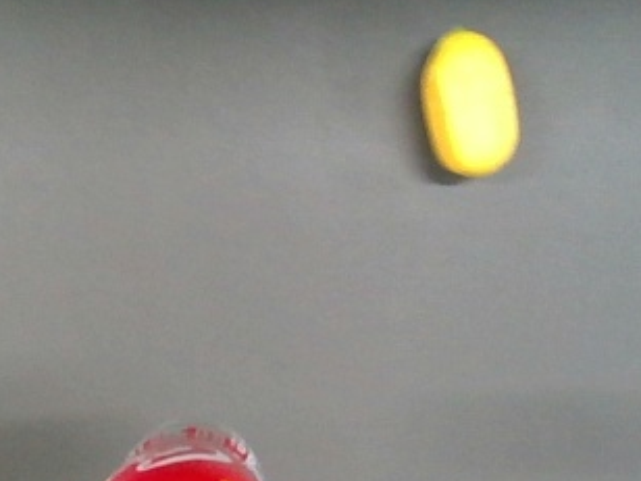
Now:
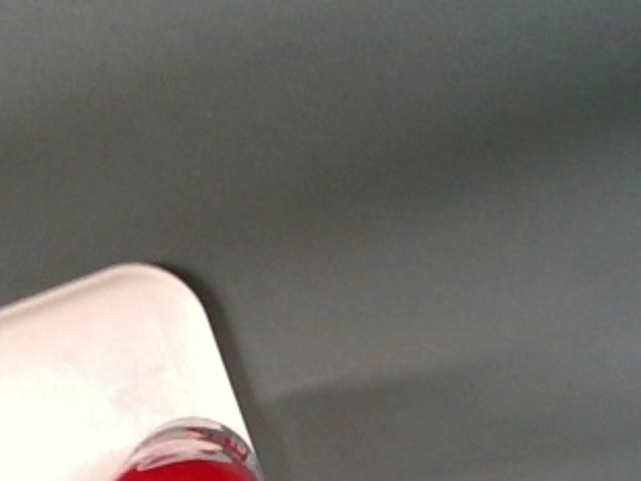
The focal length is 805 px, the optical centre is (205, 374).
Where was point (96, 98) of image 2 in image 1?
out of view
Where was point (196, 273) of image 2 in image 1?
out of view
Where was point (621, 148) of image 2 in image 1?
[78, 25]
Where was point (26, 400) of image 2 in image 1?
out of view
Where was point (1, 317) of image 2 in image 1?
out of view
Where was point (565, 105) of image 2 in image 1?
out of view
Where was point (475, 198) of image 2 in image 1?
out of view
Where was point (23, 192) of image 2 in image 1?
out of view
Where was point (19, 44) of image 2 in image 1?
out of view
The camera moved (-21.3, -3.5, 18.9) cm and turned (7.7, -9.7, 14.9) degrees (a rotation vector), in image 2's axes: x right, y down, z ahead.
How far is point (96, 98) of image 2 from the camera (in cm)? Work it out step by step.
Same point in image 1: out of view, so can't triangulate
Estimated depth ≈ 35.5 cm
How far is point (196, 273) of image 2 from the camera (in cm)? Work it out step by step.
Same point in image 1: out of view, so can't triangulate
Estimated depth ≈ 36.0 cm
